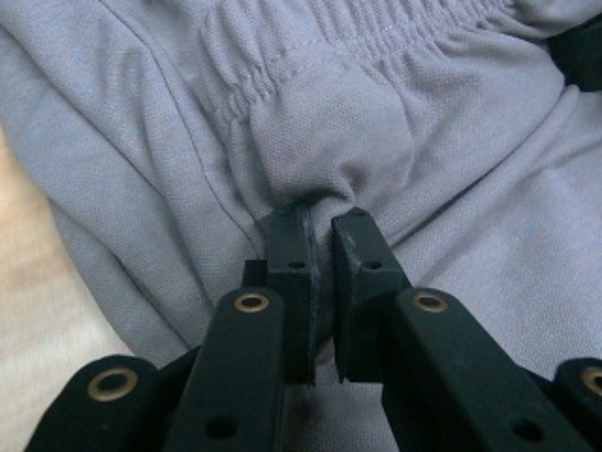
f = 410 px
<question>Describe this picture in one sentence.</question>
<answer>A black two-fingered gripper pinches a fold of a grey cloth garment with a gathered band, which lies on a light wood-coloured surface.</answer>
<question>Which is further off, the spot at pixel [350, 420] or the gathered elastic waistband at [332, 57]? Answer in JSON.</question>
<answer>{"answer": "gathered elastic waistband at [332, 57]"}</answer>
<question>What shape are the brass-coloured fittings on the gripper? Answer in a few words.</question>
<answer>Round rings</answer>
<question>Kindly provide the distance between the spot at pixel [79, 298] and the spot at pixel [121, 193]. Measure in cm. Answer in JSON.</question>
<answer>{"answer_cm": 2.9}</answer>
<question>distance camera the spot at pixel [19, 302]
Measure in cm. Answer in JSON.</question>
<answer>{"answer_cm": 10.3}</answer>
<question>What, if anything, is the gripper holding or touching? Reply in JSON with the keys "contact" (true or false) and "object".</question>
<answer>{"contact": true, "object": "grey fabric garment"}</answer>
